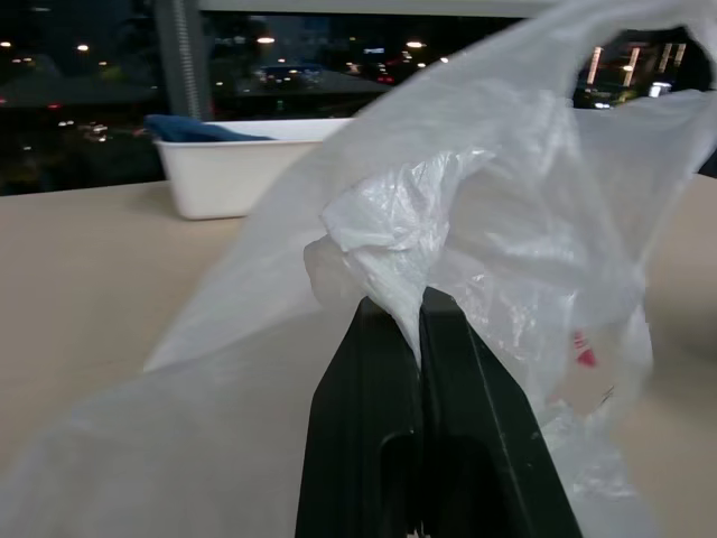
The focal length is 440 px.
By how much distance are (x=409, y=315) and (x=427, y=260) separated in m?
0.014

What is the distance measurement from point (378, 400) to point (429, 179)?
49mm

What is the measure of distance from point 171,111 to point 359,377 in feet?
2.906

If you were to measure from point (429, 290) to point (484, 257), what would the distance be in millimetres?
52

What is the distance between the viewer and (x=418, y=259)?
81 millimetres

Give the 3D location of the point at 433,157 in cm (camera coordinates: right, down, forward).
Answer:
(1.6, -2.4, 9.5)

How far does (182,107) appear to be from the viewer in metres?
0.815

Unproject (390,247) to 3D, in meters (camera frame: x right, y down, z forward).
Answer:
(0.005, -0.004, 0.079)

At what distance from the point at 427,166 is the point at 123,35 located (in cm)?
91.8

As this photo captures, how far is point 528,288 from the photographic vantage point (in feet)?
0.431

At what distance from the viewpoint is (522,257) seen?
0.130m

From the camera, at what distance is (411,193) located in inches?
3.41

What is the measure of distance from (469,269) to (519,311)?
0.065 ft

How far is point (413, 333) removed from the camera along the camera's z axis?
0.071 m

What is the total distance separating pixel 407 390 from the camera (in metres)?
0.062

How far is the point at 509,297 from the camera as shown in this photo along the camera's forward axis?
12.9 cm

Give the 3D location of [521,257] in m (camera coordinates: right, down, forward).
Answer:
(0.048, -0.004, 0.130)

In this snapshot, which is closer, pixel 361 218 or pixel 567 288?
pixel 361 218

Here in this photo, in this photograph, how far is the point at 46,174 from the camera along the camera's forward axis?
0.868 meters
